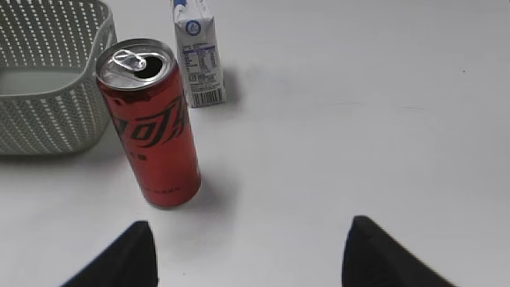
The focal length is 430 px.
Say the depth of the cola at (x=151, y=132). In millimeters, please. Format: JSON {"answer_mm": 307}
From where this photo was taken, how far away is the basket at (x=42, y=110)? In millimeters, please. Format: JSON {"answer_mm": 358}
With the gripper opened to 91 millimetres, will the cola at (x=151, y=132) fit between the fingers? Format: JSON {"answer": true}
